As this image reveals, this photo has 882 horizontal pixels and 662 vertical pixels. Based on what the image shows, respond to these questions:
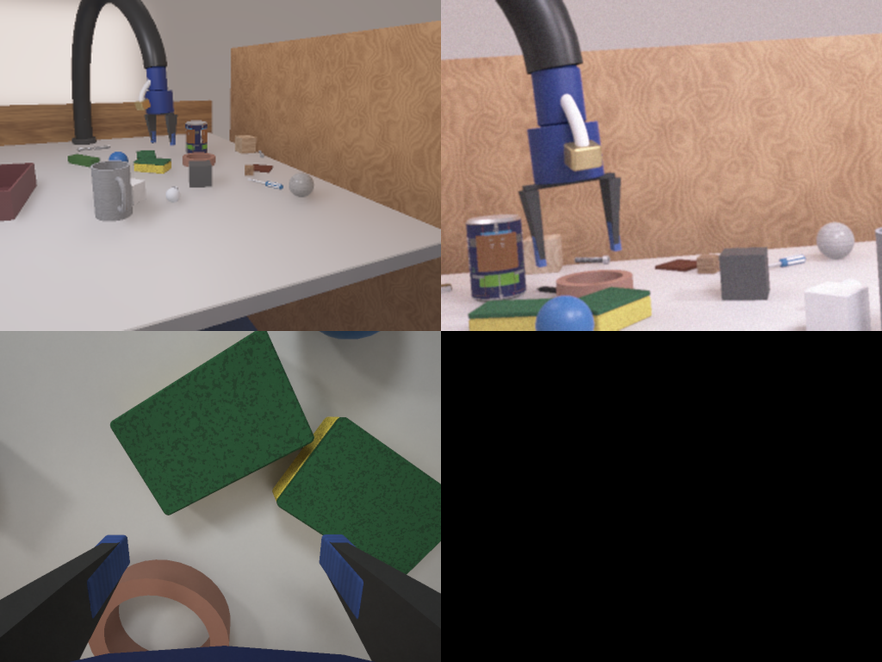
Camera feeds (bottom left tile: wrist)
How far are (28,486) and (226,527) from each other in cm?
14.2

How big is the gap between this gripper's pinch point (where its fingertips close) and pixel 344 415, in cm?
11.1

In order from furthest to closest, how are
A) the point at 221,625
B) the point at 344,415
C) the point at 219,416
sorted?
the point at 221,625 > the point at 344,415 > the point at 219,416

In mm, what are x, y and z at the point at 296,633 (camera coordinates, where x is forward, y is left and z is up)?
(209, -59, -106)

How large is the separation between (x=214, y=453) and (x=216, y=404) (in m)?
0.025

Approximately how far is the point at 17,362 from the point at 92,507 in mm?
99

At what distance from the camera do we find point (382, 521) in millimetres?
148

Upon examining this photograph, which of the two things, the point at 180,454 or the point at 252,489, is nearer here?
the point at 180,454

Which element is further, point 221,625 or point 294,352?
point 221,625

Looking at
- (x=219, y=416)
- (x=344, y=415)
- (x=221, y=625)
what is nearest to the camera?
(x=219, y=416)

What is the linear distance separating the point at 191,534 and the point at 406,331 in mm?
173

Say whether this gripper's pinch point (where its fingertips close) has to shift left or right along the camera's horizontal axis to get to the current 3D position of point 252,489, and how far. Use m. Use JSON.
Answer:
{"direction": "right", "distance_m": 0.019}

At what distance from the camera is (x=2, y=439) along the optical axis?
0.182 meters

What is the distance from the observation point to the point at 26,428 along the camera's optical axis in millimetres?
178

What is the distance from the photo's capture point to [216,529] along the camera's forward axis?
0.618 feet

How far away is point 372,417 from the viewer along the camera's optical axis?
0.526ft

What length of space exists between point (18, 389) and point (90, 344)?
0.183 ft

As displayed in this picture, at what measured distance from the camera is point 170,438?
14.3 centimetres

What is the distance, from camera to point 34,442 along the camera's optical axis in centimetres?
18.1

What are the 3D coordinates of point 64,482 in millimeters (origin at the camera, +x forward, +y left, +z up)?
(187, 107, 9)

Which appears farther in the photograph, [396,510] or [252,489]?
[252,489]

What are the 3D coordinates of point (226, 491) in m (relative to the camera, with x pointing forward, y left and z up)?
(0.180, -0.004, 0.003)

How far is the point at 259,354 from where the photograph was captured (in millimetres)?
128

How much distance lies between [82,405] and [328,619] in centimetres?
22.7

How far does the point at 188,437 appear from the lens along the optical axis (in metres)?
0.142

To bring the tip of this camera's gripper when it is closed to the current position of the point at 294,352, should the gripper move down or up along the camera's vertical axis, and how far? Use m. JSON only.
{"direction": "up", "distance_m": 0.104}

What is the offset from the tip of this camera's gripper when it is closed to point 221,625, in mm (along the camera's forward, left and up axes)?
(67, 1, -64)
